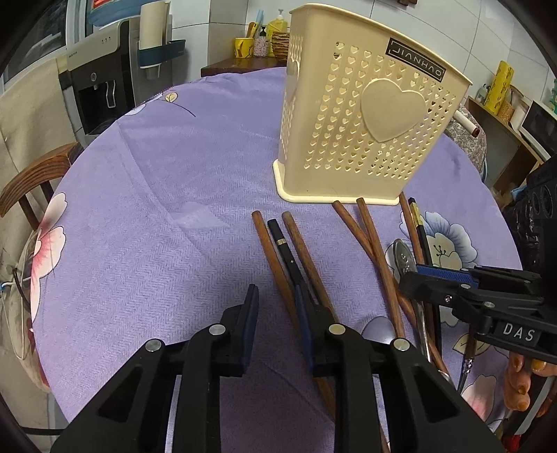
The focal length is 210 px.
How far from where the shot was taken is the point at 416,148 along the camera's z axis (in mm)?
143

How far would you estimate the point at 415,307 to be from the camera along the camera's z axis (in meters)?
0.129

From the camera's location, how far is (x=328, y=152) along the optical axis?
14.7 centimetres

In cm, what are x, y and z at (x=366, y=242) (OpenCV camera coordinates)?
(7.1, 0.6, 16.2)

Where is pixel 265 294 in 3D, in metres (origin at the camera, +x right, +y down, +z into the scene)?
(-0.008, 0.038, 0.132)

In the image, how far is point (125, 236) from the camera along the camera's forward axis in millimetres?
141

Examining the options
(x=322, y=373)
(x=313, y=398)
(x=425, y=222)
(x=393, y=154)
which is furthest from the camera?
(x=425, y=222)

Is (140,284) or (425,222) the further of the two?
(425,222)

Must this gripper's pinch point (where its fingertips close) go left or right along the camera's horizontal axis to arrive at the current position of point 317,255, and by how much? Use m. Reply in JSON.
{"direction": "right", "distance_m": 0.029}

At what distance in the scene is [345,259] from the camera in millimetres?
156

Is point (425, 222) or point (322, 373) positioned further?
point (425, 222)

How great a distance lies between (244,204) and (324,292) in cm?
9.4

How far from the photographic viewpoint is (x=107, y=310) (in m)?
0.105

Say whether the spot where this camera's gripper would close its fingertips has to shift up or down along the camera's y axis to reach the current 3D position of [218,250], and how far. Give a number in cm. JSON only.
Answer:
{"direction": "up", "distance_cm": 2.4}

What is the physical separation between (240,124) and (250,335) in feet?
0.848

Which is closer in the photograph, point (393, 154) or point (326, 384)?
point (326, 384)

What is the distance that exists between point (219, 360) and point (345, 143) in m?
0.153

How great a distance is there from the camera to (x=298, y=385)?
10.0cm

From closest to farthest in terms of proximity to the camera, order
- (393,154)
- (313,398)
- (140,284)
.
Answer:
(313,398) → (140,284) → (393,154)

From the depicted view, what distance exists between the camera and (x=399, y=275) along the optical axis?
147 mm

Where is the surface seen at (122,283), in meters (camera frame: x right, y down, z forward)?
(-0.110, 0.034, 0.119)

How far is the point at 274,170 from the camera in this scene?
0.203 m

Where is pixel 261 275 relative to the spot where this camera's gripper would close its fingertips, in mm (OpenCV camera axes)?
(-11, -7, 9)

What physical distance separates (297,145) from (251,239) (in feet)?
0.248

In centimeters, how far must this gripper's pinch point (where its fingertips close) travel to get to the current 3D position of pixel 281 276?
1.1

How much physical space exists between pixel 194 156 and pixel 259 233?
12.2 centimetres
